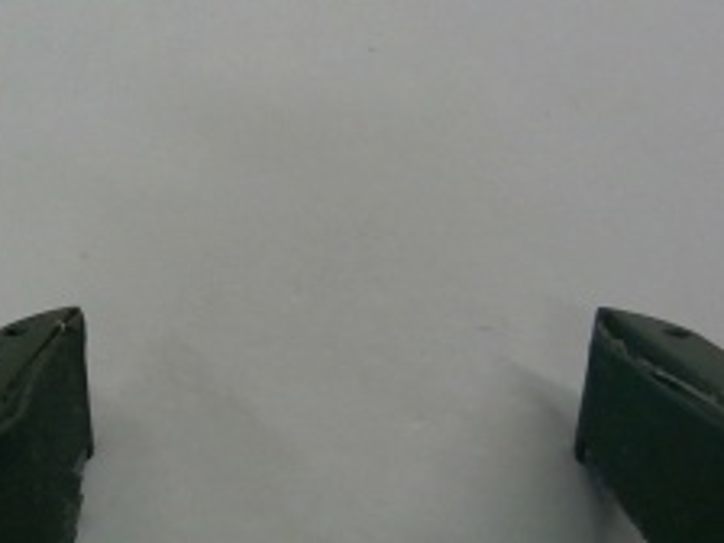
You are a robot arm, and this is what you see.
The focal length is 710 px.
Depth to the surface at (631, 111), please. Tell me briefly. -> Roughly 15.2cm from the viewpoint.
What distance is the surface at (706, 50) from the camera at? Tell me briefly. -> About 16.4cm from the camera.
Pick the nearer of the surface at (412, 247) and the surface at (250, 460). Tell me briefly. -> the surface at (250, 460)
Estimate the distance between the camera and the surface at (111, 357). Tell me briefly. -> It's roughly 11.2cm from the lens.
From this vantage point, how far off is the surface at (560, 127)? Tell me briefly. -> Approximately 14.7cm.
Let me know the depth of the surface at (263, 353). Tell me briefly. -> 11.5cm or so.
